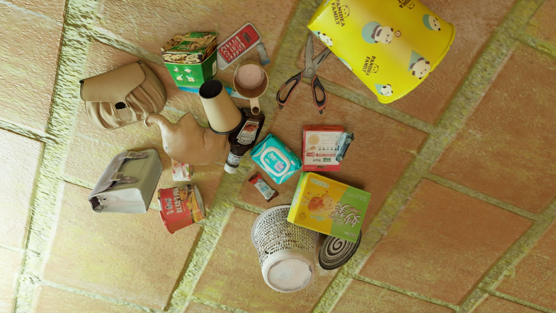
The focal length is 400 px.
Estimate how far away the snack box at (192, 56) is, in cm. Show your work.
Edges: (160, 53), (216, 53)
Real span across the line of sight: about 13.7 cm
Apparent span = 216 - 160 = 56 px
Depth = focal length * real span / apparent span = 400 * 13.7 / 56 = 97.9 cm
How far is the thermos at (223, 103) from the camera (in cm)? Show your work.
Edges: (202, 84), (233, 131)
Real span across the line of sight: about 14.0 cm
Apparent span = sqrt((233 - 202)^2 + (131 - 84)^2) = 56 px
Depth = focal length * real span / apparent span = 400 * 14.0 / 56 = 100.0 cm
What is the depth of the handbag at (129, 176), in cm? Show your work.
Edges: (92, 209), (156, 150)
Real span across the line of sight: about 23.4 cm
Apparent span = sqrt((156 - 92)^2 + (209 - 150)^2) = 87 px
Depth = focal length * real span / apparent span = 400 * 23.4 / 87 = 107.6 cm
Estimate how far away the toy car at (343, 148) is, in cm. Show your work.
Edges: (351, 131), (336, 160)
Real span across the line of sight: about 8.8 cm
Apparent span = sqrt((351 - 336)^2 + (160 - 131)^2) = 33 px
Depth = focal length * real span / apparent span = 400 * 8.8 / 33 = 106.7 cm
